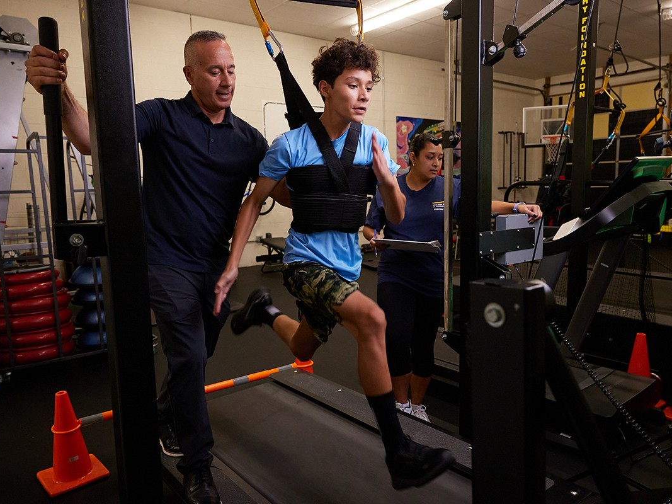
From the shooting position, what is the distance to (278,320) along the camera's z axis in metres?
2.48

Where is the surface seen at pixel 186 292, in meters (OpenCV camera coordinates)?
(-0.59, 0.16, 2.04)

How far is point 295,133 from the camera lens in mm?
2016

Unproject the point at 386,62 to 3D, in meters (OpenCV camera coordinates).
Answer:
(0.92, -3.47, 9.29)

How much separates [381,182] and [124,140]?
1026mm

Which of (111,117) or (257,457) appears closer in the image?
(111,117)

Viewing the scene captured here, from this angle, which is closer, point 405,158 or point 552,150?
point 552,150

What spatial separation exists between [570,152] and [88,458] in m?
8.39

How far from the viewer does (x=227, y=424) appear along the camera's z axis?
8.81 feet

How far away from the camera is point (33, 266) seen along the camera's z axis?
4.01m

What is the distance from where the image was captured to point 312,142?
2.02 m

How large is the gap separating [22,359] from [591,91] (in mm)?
4367

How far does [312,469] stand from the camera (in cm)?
218

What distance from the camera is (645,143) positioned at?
9340mm

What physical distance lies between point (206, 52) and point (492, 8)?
1.16 m

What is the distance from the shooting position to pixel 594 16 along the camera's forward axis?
316 centimetres

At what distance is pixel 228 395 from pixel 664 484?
2.30 meters

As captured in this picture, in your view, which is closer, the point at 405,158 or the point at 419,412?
the point at 419,412

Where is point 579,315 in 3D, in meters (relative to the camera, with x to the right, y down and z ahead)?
(1.40, 0.36, 2.90)

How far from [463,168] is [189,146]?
3.79ft

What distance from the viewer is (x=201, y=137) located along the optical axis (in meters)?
2.12

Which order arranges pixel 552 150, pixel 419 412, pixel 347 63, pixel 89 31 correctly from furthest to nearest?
pixel 552 150, pixel 419 412, pixel 347 63, pixel 89 31

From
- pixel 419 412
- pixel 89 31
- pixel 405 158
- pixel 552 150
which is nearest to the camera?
pixel 89 31
